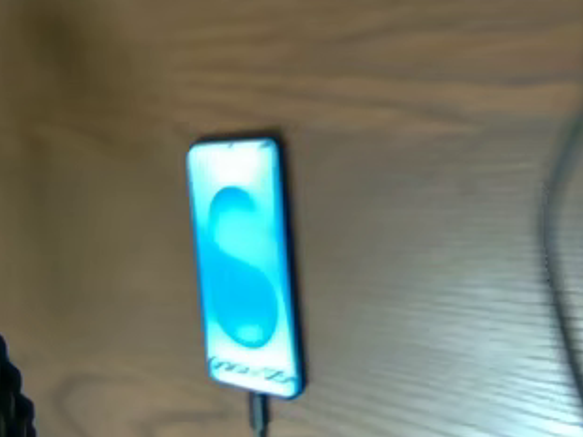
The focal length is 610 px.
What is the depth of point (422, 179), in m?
0.31
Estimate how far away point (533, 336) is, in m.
0.29
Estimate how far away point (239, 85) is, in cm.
37.3
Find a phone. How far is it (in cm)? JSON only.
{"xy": [237, 165], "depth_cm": 36.9}
